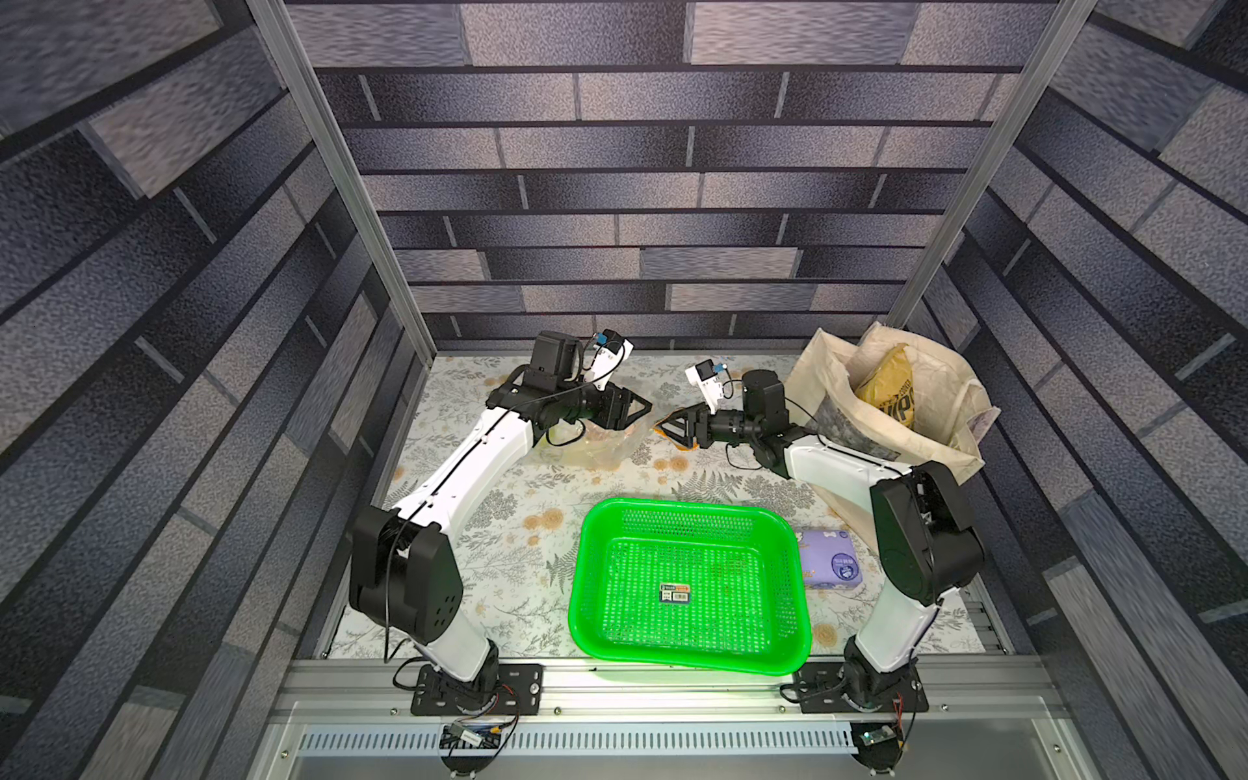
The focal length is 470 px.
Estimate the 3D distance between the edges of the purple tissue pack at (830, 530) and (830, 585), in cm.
9.6
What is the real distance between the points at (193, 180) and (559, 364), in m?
0.51
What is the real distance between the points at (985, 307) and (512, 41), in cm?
96.3
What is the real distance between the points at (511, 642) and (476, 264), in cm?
77.8
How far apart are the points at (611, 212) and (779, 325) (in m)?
0.53
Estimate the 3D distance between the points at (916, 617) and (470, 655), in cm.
55.4
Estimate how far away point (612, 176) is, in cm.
92.1
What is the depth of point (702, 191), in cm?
94.8
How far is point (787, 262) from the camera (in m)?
1.08
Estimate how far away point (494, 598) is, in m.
0.85
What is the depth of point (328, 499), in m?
0.87
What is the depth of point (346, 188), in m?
0.90
